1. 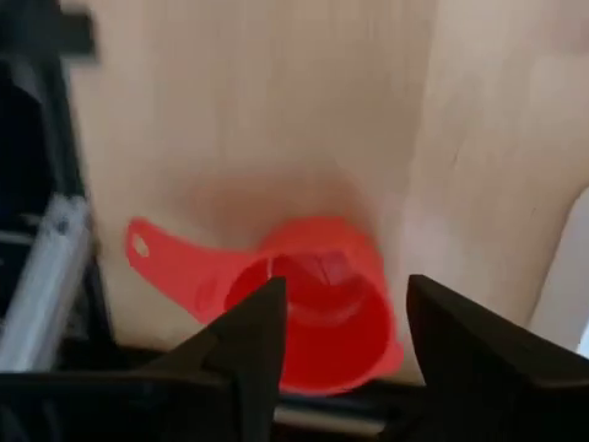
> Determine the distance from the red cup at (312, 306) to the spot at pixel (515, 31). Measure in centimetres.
17.7 cm
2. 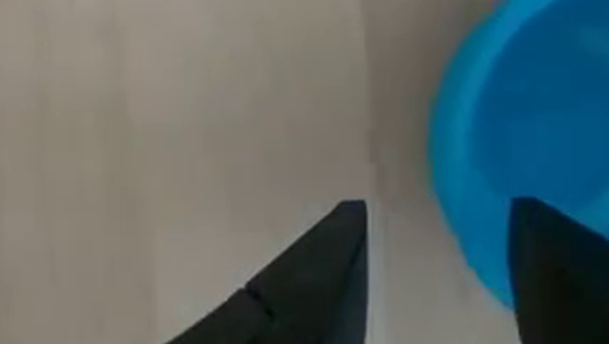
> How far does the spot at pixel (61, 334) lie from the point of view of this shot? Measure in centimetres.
14.6 cm
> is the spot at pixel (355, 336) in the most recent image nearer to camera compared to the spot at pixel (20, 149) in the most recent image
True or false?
true
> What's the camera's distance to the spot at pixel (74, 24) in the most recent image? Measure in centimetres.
13.3 cm
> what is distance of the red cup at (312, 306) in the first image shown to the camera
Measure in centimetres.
24.0 cm
